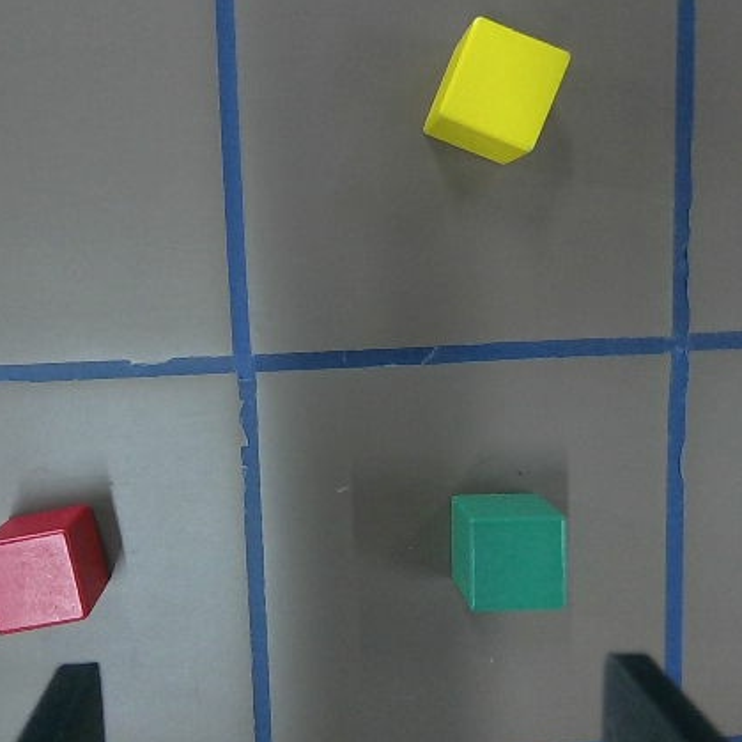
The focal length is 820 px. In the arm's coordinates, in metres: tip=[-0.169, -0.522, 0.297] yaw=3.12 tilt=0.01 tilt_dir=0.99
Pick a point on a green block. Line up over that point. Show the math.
Green block: at (509, 537)
Going straight down, the gripper lands at: (306, 424)
Error right in the image ≈ 0.103 m
Error up in the image ≈ -0.054 m
Image right, in the arm's axes = (cos(yaw), sin(yaw)) = (cos(3.12), sin(3.12)) = (-1.000, 0.022)
Image up, in the arm's axes = (-sin(yaw), cos(yaw)) = (-0.022, -1.000)
Move = error right × image right + error up × image up = 0.103 × (-1.000, 0.022) + (-0.054) × (-0.022, -1.000) = (-0.102, 0.056) m
New position = tip + move = (-0.169, -0.522) + (-0.102, 0.056) = (-0.271, -0.466) m
Distance to move = √((-0.102)² + 0.056²) = 0.116 m
Already lined up (within 0.02 m)? 0.116 ≥ 0.02, so no
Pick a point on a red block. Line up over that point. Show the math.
Red block: at (43, 565)
Going straight down, the gripper lands at: (306, 424)
Error right in the image ≈ -0.137 m
Error up in the image ≈ -0.063 m
Image right, in the arm's axes = (cos(yaw), sin(yaw)) = (cos(3.12), sin(3.12)) = (-1.000, 0.022)
Image up, in the arm's axes = (-sin(yaw), cos(yaw)) = (-0.022, -1.000)
Move = error right × image right + error up × image up = -0.137 × (-1.000, 0.022) + (-0.063) × (-0.022, -1.000) = (0.138, 0.060) m
New position = tip + move = (-0.169, -0.522) + (0.138, 0.060) = (-0.031, -0.462) m
Distance to move = √(0.138² + 0.060²) = 0.150 m
Already lined up (within 0.02 m)? 0.150 ≥ 0.02, so no
